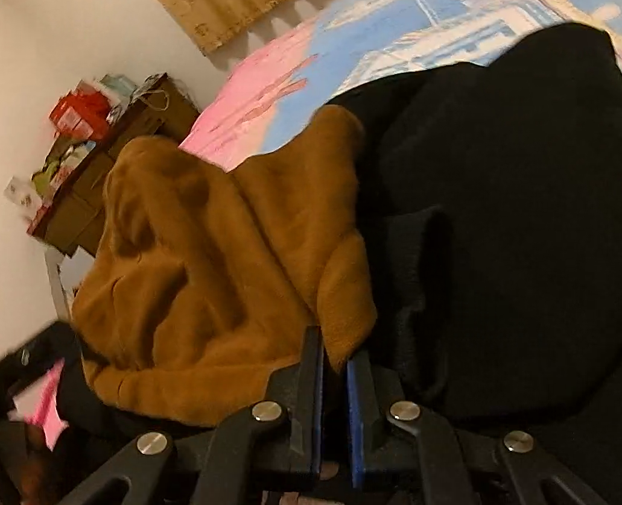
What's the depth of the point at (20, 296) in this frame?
142.4 cm

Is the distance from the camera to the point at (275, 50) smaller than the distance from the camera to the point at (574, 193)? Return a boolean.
False

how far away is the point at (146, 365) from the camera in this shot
16.2 cm

